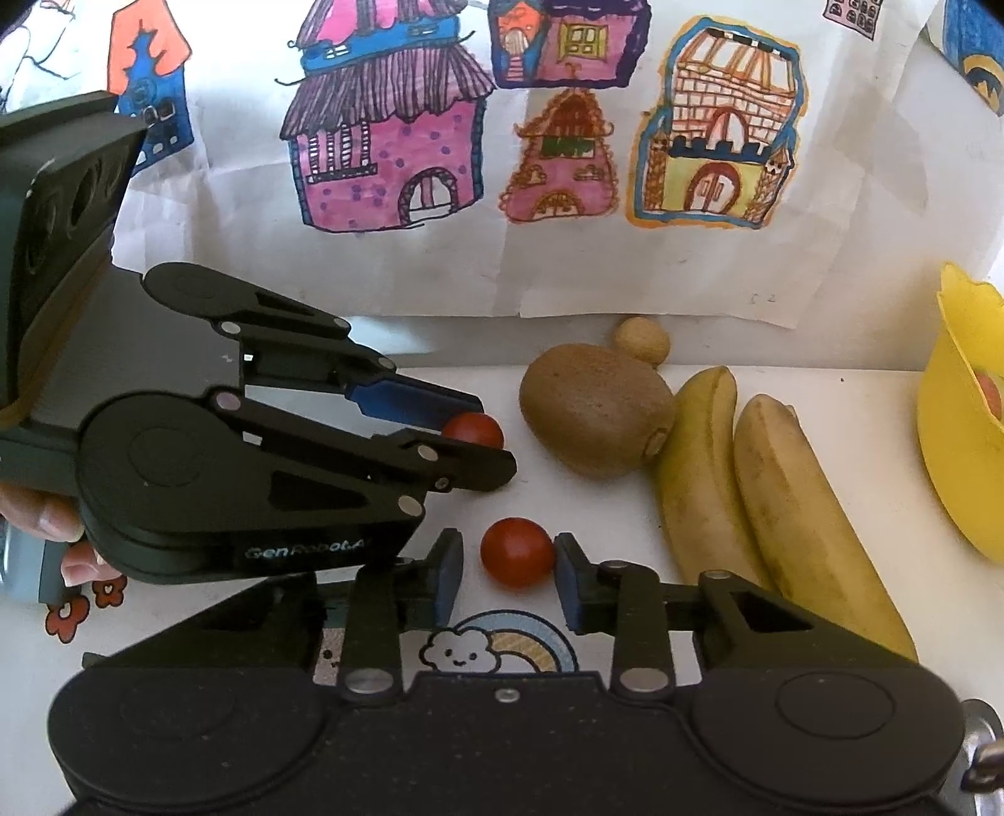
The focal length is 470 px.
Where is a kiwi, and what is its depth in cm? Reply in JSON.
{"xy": [601, 409], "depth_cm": 17.4}
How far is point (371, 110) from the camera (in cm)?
13.5
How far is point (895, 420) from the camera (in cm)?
23.5
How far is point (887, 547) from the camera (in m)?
0.178
